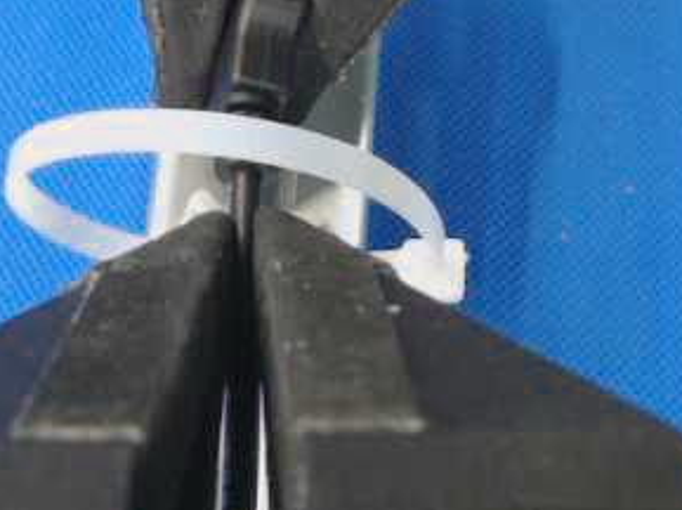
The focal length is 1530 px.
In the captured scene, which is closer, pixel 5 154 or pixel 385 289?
pixel 385 289

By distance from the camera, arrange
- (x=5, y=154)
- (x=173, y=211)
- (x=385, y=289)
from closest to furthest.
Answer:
(x=385, y=289)
(x=173, y=211)
(x=5, y=154)

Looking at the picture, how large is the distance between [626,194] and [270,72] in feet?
0.36

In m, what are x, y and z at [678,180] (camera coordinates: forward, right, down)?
(0.250, 0.054, -0.012)

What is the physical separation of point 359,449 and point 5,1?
176 millimetres

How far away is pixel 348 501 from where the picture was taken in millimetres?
80

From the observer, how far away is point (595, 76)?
10.03 inches

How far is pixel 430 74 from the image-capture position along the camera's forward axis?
0.25m

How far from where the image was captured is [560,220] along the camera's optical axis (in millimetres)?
244

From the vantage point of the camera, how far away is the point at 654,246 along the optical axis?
24.5cm

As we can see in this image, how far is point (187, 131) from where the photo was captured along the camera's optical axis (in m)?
0.15

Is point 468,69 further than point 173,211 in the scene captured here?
Yes

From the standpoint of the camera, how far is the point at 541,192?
245 millimetres

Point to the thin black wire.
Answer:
(248, 192)

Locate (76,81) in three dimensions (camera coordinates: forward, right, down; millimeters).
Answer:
(240, -42, -27)

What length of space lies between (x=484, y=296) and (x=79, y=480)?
162mm

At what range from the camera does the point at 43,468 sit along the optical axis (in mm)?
80

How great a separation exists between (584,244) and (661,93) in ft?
0.10
